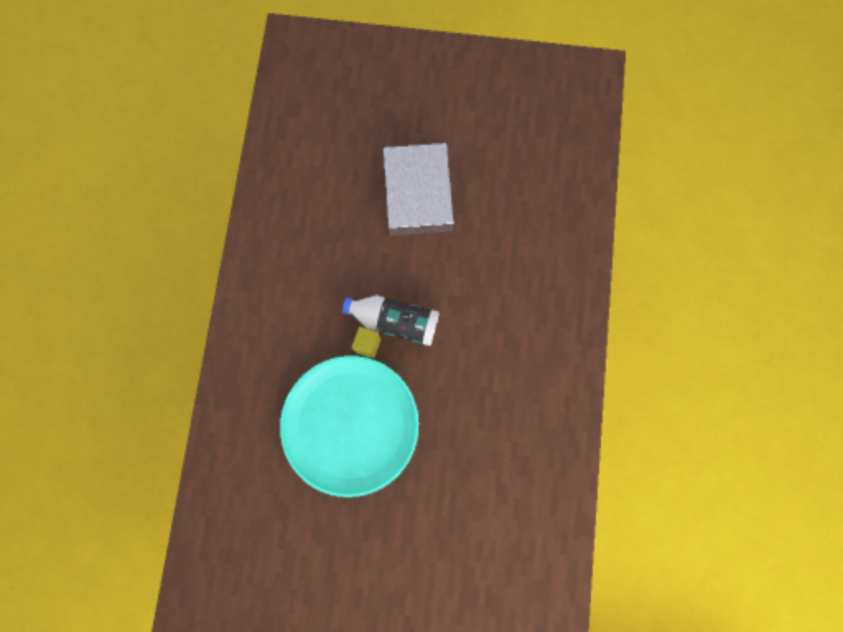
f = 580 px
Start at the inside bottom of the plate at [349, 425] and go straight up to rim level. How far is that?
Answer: Approx. 0.022 m.
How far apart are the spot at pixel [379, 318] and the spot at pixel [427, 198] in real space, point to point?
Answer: Approx. 0.265 m.
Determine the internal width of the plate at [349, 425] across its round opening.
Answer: Approx. 0.255 m.
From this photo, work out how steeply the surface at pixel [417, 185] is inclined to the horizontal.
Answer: Approx. 0 deg.
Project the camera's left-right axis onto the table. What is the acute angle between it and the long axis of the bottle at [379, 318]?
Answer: Approx. 15 deg.
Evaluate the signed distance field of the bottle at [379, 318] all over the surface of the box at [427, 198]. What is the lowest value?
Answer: Approx. 0.137 m.
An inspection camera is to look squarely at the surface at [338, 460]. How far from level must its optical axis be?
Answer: Approx. 90 deg.
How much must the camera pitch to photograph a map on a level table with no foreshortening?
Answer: Approx. 10 deg.
